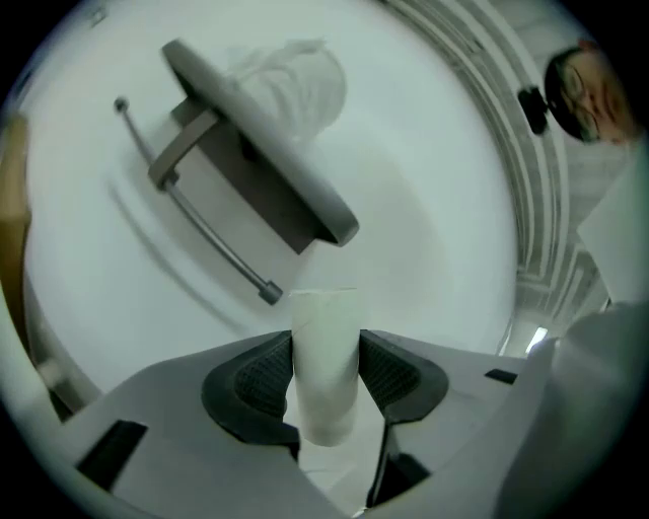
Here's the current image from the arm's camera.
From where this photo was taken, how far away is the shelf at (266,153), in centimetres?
8.1 cm
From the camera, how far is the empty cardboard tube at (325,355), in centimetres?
7.3 cm
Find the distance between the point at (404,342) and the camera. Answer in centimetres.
6.4 cm
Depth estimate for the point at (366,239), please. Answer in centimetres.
22.7 cm
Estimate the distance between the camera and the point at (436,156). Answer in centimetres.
25.0 cm
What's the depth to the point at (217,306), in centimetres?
17.2 cm
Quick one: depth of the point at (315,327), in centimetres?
7.7 cm
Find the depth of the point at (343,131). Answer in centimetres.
19.1 cm
